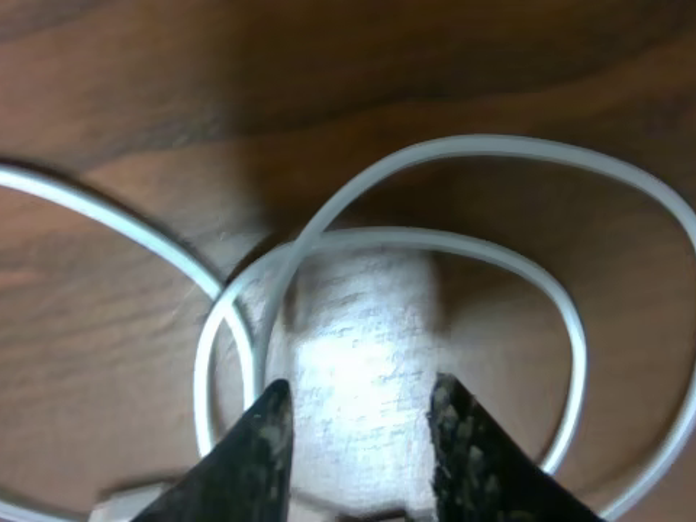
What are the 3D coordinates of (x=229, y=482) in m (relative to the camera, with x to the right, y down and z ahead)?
(-0.017, 0.031, 0.067)

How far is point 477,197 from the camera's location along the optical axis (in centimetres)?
9.6

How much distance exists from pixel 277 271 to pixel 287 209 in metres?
0.015

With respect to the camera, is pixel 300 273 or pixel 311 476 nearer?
pixel 300 273

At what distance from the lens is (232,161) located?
96 millimetres

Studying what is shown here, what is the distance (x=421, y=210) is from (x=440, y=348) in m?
0.034

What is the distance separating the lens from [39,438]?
5.06 inches

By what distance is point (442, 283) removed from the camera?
0.342 ft

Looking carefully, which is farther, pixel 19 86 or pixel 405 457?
pixel 405 457

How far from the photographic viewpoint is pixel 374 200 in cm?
9.7

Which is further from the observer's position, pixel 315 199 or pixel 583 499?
pixel 583 499

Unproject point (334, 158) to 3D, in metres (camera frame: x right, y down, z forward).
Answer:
(-0.003, -0.020, 0.094)

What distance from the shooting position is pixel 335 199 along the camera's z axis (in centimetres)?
9.8

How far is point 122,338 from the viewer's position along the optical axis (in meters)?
0.114

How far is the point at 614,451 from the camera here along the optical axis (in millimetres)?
121

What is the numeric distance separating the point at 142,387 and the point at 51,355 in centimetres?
2.4

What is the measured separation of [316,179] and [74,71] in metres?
0.050

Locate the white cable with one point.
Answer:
[503, 145]
